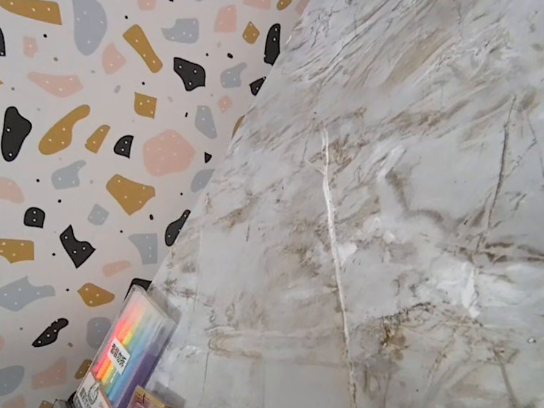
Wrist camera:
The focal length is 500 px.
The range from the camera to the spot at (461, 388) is 25.6 centimeters.
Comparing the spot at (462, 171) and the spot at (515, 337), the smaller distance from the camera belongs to the spot at (515, 337).
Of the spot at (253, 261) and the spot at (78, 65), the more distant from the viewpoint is the spot at (78, 65).
